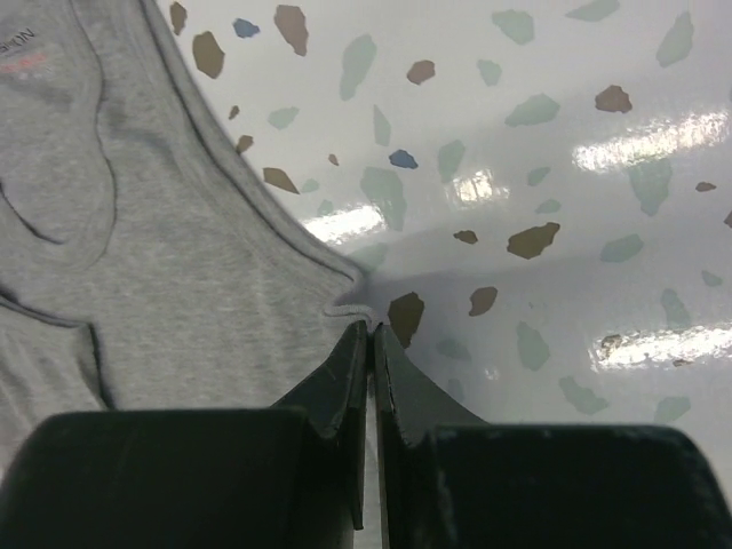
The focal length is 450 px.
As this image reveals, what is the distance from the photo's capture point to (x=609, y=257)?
157 millimetres

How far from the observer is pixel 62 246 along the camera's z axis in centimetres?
23.6

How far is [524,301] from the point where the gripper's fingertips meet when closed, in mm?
62

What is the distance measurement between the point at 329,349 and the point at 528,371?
84 millimetres

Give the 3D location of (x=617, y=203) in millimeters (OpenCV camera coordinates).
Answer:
(83, -27, 153)

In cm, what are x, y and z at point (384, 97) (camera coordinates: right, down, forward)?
(0.4, -6.9, 16.9)

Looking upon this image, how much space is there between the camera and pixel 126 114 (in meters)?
0.206

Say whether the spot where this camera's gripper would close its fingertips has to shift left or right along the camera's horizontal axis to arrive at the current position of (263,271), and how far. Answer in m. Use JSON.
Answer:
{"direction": "left", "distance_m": 0.048}

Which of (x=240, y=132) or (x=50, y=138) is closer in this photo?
(x=240, y=132)

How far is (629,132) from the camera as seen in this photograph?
147 millimetres

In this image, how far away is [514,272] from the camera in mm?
168

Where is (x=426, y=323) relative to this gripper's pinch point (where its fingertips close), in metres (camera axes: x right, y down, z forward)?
(0.022, -0.001, 0.034)

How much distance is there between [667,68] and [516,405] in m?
0.128

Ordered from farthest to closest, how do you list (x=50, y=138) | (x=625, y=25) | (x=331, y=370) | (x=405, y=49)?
1. (x=50, y=138)
2. (x=405, y=49)
3. (x=625, y=25)
4. (x=331, y=370)

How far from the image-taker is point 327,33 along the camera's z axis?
6.73 inches

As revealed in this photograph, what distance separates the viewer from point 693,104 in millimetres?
140

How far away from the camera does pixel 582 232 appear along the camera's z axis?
158 millimetres

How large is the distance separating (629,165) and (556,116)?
0.096ft

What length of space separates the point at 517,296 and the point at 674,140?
7.2 centimetres

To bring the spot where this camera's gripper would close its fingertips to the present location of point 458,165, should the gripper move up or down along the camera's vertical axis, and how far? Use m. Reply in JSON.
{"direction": "up", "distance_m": 0.061}

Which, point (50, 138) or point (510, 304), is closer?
point (510, 304)

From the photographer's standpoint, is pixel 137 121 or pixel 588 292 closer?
pixel 588 292

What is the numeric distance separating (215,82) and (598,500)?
0.676ft

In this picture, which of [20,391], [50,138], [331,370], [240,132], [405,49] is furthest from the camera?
[20,391]

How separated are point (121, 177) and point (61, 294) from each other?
0.082m

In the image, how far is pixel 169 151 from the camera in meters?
0.203

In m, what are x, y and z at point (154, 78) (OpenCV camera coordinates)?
(-0.098, -0.091, 0.198)
